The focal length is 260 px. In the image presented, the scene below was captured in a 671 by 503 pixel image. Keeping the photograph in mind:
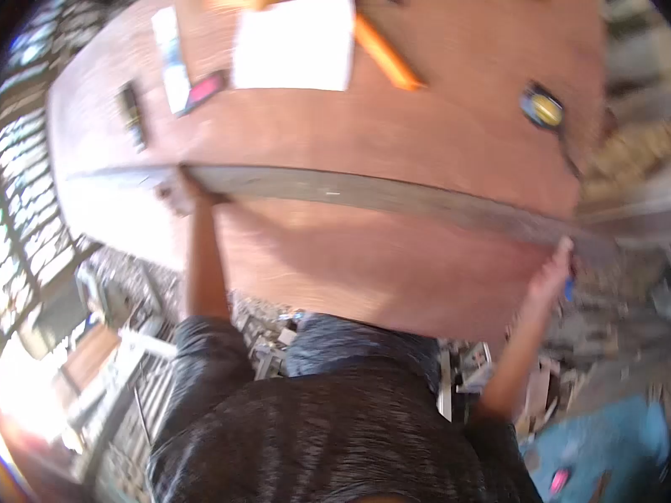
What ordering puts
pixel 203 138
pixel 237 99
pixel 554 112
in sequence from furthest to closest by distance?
pixel 203 138 > pixel 237 99 > pixel 554 112

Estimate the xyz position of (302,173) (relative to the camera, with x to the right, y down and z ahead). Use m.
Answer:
(-0.056, -0.128, 0.410)

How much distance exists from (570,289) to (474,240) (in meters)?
0.205

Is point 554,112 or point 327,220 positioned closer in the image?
point 554,112

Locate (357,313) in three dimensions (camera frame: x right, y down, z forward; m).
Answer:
(0.047, 0.134, 0.551)

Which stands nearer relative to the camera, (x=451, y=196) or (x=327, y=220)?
(x=451, y=196)

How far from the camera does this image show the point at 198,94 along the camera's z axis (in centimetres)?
36.5

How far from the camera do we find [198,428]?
0.164 metres

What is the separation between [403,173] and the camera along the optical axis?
0.365m

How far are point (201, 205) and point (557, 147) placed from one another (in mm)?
630

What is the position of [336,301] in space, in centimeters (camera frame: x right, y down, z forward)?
(0.3, 10.8, 55.1)

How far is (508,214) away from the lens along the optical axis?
342 millimetres

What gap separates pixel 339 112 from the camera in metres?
0.345

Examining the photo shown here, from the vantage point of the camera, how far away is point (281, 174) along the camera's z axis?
16.44 inches

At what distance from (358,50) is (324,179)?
0.214 metres

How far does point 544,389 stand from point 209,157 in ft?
7.473

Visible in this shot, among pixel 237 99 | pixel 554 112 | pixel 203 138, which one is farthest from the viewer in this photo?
pixel 203 138

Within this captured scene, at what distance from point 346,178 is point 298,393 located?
0.313 meters

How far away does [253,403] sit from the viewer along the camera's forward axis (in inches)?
8.31

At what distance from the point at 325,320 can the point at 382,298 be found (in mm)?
149

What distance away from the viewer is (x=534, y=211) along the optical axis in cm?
32.3

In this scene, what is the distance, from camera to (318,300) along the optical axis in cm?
56.6
